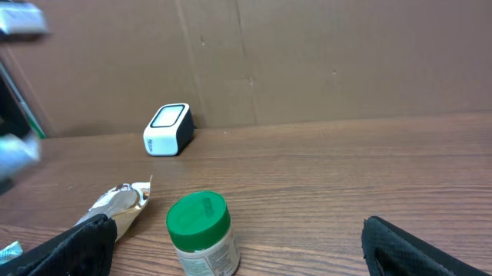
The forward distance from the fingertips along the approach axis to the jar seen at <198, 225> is 4.5 inches.
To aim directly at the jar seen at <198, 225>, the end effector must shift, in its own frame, down.
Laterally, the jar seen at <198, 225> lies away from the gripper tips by 1.8 inches to the left.
